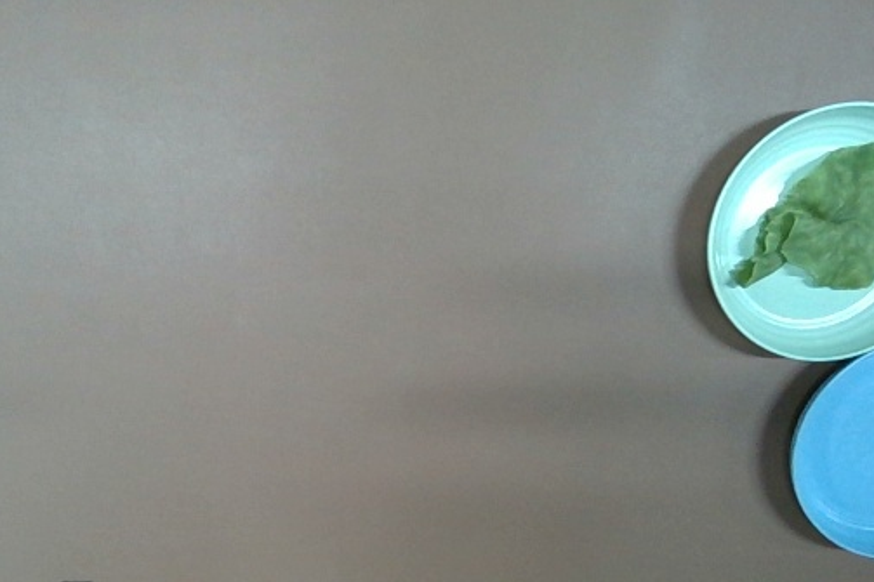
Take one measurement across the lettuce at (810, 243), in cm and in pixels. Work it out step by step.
Actual size: about 9.3 cm
Edges: (810, 167), (810, 285)
Size in pixels = 285 - 167 = 118 px
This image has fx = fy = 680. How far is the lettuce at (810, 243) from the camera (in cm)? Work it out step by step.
Depth = focal length * actual size / size in pixels = 680 * 9.3 / 118 = 53.6 cm
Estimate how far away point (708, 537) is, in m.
0.61
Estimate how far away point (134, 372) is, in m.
0.59
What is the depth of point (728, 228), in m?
0.54
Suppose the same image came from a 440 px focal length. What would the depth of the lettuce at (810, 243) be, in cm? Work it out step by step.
Depth = focal length * actual size / size in pixels = 440 * 9.3 / 118 = 34.7 cm
